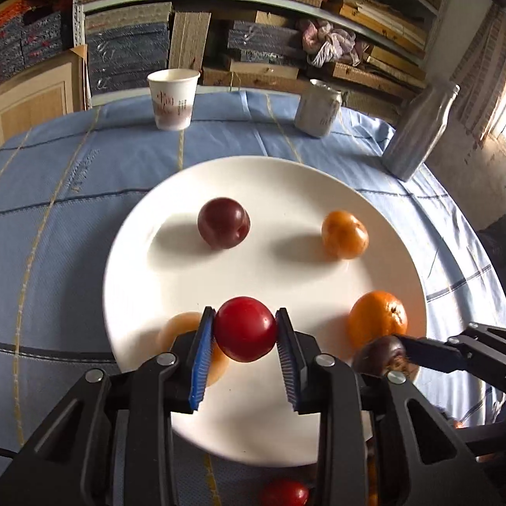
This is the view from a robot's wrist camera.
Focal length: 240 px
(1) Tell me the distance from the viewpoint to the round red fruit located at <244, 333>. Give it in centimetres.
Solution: 10.3 centimetres
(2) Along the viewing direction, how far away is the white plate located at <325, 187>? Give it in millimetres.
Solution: 231 millimetres
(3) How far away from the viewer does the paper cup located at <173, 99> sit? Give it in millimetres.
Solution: 255 millimetres
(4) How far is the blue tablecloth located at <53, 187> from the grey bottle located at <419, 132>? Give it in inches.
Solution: 20.7 inches
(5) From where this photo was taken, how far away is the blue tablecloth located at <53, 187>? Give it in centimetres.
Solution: 21.3 centimetres
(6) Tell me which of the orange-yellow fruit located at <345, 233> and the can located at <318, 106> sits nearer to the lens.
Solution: The orange-yellow fruit
